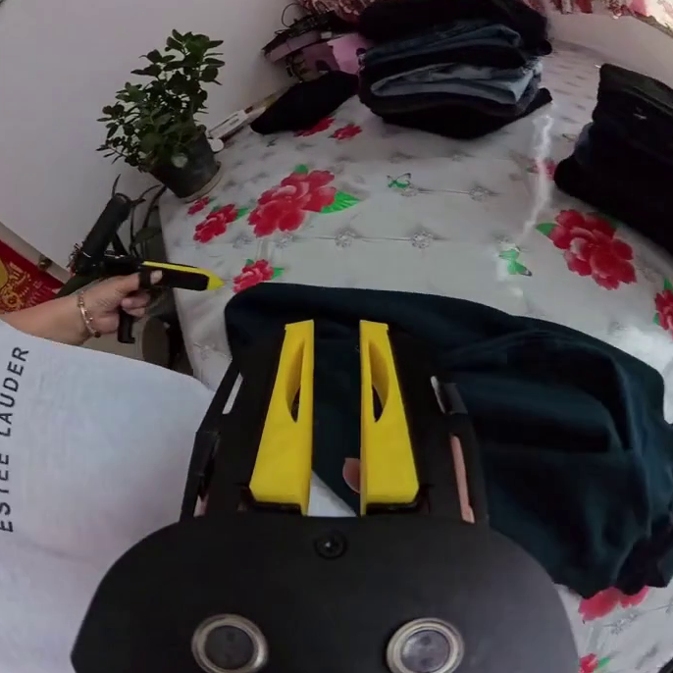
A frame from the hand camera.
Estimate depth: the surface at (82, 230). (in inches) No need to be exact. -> 36
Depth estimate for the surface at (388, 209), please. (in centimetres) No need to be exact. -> 48
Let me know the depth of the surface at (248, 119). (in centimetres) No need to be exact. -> 102
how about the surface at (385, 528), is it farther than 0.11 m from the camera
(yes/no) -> No
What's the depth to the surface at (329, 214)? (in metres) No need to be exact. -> 0.53
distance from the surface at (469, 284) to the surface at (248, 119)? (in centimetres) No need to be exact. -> 129
